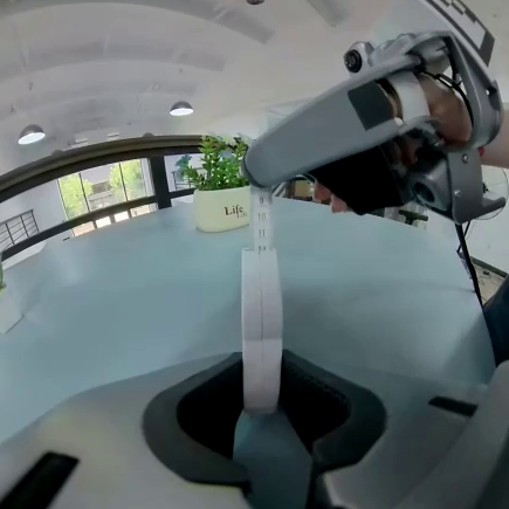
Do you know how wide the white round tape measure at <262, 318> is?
approximately 1.8 centimeters
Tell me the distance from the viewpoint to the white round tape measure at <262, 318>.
approximately 7.5 centimeters
